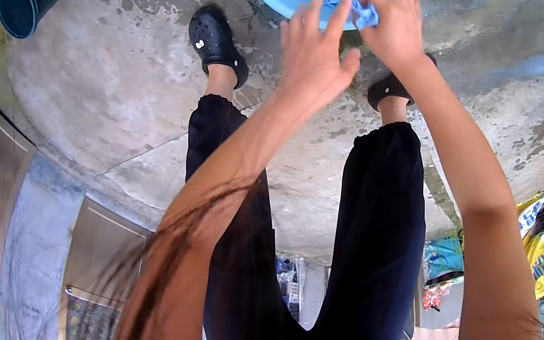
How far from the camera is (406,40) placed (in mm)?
250

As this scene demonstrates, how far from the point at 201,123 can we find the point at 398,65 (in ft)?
1.33

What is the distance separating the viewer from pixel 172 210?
0.28m

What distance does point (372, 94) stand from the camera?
2.533 feet

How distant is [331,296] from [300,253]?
2.85 meters

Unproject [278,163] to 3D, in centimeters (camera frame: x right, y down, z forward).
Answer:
(3.3, -3.1, 124.2)

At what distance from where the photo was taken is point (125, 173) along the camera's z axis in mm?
1599

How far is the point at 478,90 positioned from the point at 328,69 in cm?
80.9

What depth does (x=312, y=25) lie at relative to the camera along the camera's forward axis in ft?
0.88

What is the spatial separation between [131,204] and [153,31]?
5.917ft

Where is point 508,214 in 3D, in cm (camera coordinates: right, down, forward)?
(26.9, 6.2, 19.5)

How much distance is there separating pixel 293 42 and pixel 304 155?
2.939 feet

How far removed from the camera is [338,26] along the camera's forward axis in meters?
0.26

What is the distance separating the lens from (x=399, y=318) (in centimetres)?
39.2

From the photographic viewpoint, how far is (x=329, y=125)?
955 mm

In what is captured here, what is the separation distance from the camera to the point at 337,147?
1081mm

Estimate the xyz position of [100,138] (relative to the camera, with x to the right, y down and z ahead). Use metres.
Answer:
(-0.958, -0.146, 1.167)
